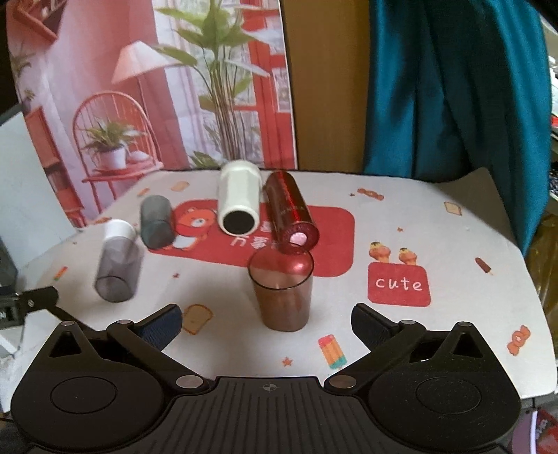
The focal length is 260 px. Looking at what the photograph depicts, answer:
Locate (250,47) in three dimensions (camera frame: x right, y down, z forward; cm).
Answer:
(-6.0, -53.9, 56.8)

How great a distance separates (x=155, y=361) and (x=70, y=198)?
4.465ft

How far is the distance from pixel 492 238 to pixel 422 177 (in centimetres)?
21.7

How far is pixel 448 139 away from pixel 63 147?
134.4cm

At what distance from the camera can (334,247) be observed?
387mm

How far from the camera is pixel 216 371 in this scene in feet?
0.860

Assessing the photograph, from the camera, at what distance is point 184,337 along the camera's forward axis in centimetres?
29.8

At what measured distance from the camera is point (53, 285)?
0.388m

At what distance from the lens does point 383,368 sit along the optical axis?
0.060 metres

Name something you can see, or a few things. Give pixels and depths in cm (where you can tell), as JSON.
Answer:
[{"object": "teal curtain", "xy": [453, 87], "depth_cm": 29.9}, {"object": "brown translucent cup", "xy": [281, 292]}, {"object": "table", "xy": [453, 244], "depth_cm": 35.5}]

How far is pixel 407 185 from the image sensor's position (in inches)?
19.74

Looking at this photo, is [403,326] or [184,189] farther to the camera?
[184,189]

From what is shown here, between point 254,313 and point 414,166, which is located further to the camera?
point 414,166

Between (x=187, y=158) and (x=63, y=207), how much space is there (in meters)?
0.832

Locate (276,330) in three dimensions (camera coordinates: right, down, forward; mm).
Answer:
(5, 102, 296)

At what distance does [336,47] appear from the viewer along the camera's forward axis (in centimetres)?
43.6

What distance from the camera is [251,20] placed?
1.664 ft

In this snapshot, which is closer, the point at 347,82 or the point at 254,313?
the point at 254,313
